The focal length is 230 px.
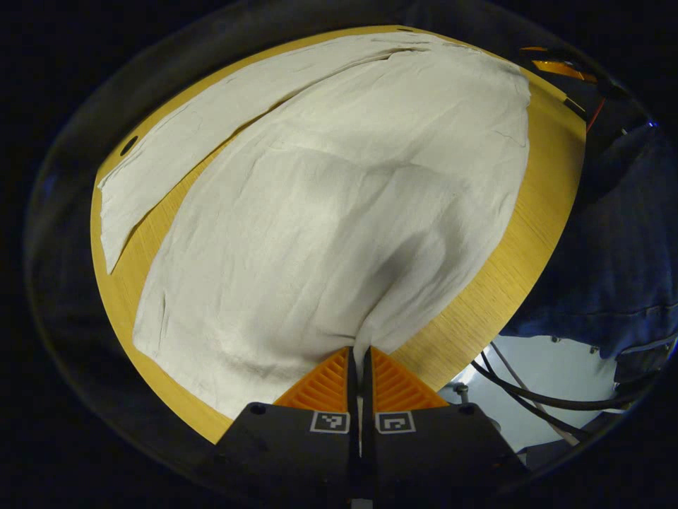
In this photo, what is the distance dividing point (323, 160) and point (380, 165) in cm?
4.7

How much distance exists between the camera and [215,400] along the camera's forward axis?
0.493 ft

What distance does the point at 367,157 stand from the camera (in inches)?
6.58

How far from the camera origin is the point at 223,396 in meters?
0.150

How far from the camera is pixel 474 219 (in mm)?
144

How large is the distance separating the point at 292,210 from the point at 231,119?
0.184 metres

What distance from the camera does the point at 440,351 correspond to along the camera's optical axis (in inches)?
5.61

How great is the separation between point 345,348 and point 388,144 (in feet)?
0.599

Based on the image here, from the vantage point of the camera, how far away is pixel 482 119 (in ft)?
0.538

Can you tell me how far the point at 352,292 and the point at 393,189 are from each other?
0.089 meters

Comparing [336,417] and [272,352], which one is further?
[272,352]

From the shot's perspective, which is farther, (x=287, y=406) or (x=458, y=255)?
(x=458, y=255)

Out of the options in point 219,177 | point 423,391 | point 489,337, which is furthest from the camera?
point 219,177

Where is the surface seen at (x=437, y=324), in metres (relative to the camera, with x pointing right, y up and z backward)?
(0.071, -0.057, -0.146)

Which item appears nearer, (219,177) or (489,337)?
(489,337)

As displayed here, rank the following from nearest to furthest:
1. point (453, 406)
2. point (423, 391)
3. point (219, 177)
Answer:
1. point (453, 406)
2. point (423, 391)
3. point (219, 177)

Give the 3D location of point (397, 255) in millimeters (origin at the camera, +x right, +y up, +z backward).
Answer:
(40, -1, -149)

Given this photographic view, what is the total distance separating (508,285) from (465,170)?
11.2cm

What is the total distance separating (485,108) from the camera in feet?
0.544

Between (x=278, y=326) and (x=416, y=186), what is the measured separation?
0.154 m

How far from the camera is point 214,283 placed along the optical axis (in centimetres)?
16.3

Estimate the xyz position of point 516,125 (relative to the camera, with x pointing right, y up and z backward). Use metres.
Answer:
(0.198, 0.174, -0.157)

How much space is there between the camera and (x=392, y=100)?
180 millimetres
